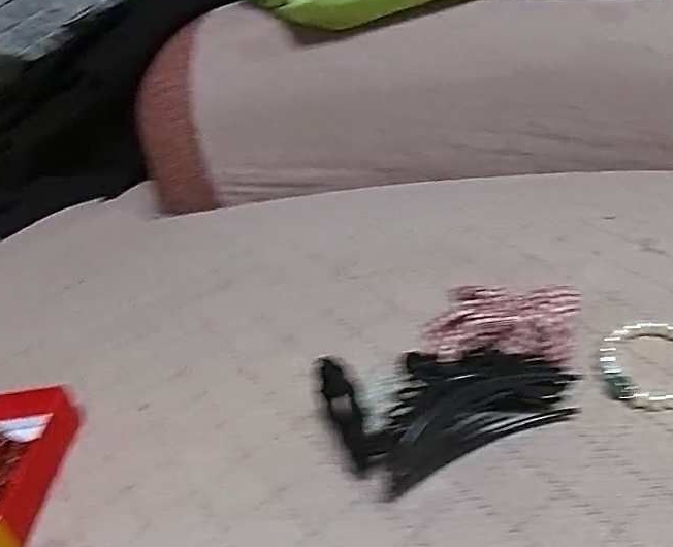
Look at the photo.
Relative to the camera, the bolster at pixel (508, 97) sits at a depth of 58.5 cm.
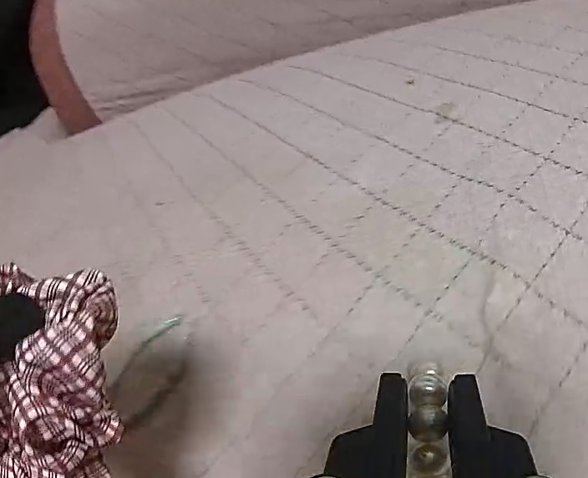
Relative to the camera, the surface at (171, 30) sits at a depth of 49.6 cm.
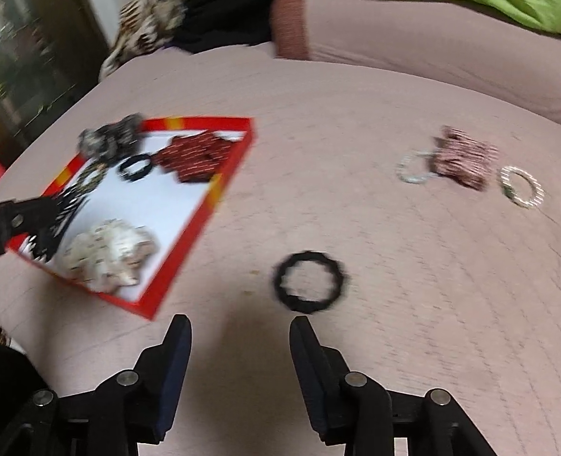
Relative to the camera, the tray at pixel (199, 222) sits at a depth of 26.2 cm.
